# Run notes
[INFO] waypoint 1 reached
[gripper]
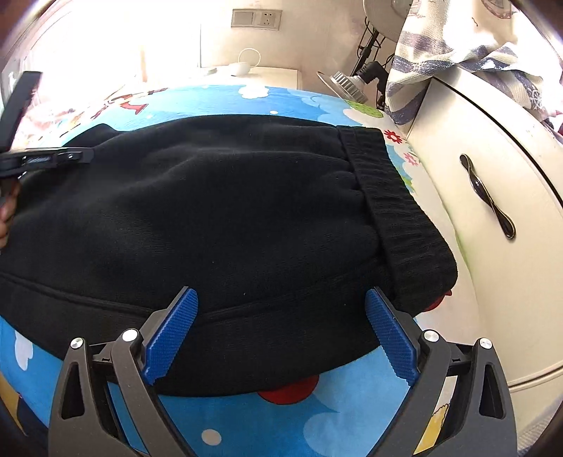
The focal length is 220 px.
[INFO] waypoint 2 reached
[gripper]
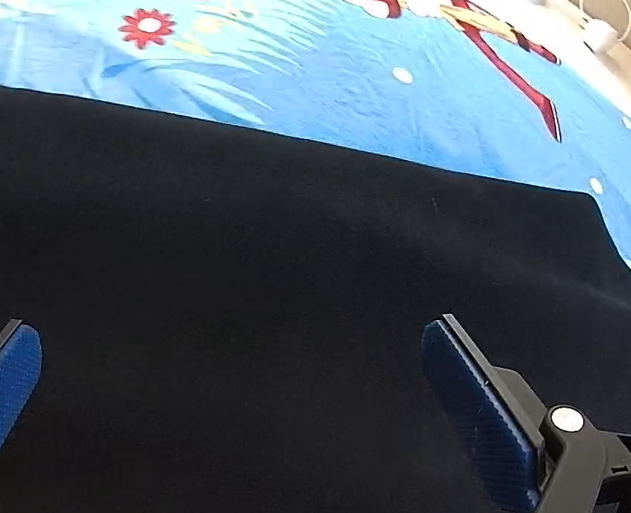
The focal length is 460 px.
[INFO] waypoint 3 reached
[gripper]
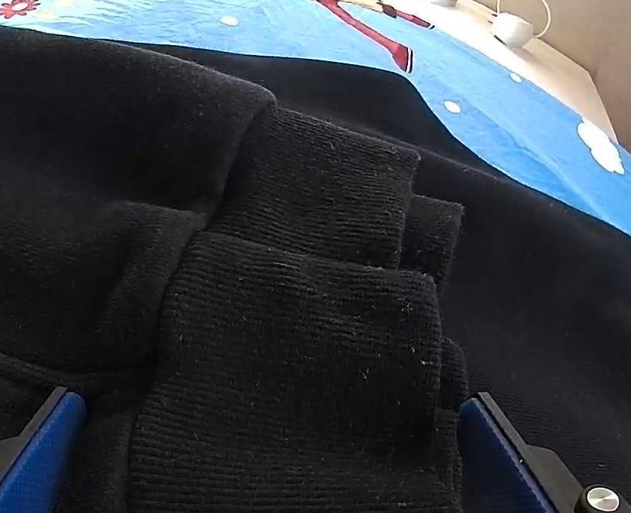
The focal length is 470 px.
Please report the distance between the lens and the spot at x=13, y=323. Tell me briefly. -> About 10.9 centimeters from the camera.
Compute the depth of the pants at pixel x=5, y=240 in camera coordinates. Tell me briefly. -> Somewhere near 11.8 centimeters.
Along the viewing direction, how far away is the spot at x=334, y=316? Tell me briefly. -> The spot at x=334, y=316 sits about 11.2 centimeters away.
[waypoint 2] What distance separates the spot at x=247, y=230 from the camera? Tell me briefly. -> Estimated at 15.7 centimeters.
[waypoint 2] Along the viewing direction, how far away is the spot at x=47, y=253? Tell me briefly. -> Close to 13.8 centimeters.
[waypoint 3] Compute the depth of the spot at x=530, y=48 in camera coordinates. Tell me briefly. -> I'd estimate 62.3 centimeters.
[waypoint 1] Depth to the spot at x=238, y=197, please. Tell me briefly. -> Depth: 13.0 centimeters.
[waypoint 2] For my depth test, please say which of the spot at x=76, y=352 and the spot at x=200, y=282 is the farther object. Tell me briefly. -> The spot at x=200, y=282 is more distant.
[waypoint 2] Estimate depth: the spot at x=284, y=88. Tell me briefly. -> Somewhere near 23.1 centimeters.
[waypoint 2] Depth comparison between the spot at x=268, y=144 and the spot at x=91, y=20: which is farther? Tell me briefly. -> That would be the spot at x=91, y=20.
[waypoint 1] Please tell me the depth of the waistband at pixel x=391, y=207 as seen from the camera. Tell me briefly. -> Roughly 12.8 centimeters from the viewpoint.
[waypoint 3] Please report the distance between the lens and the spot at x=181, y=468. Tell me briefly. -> 8.6 centimeters.
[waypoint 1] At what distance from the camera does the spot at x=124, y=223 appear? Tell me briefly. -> Depth: 12.0 centimeters.
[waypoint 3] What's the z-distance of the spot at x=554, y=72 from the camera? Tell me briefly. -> Roughly 59.1 centimeters.
